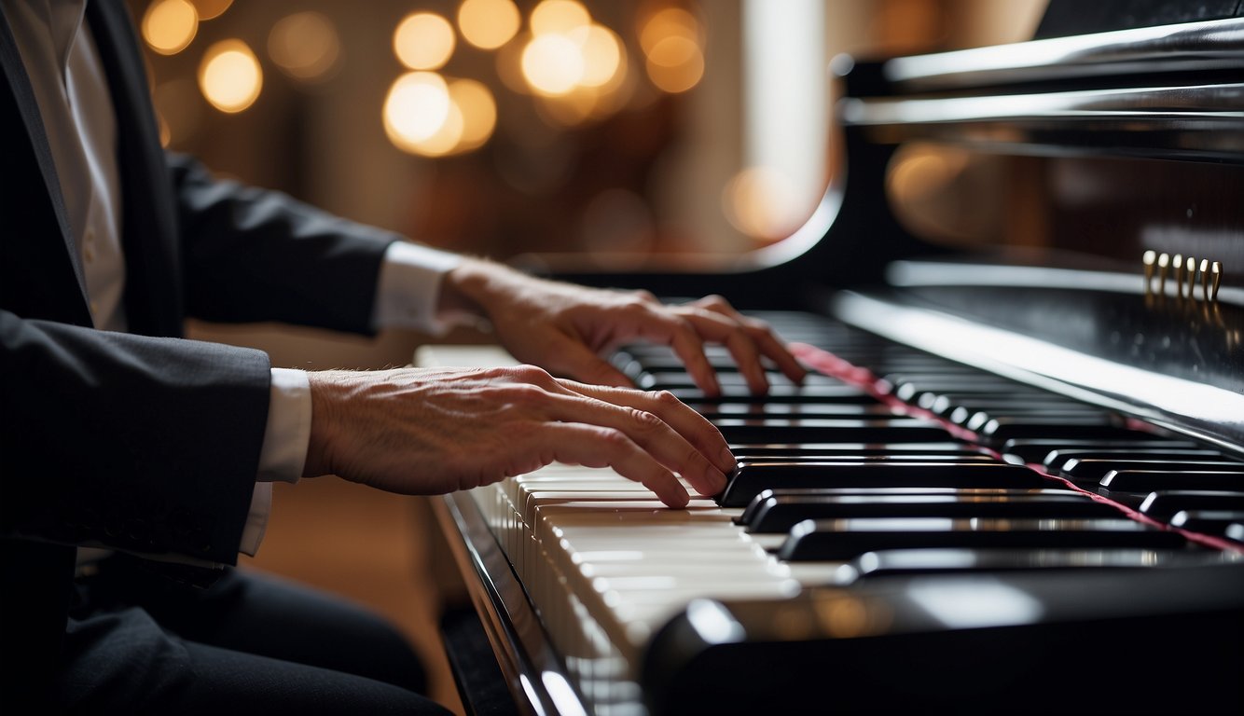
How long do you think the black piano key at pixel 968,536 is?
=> 96 millimeters.
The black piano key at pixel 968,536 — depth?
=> 429 millimeters.
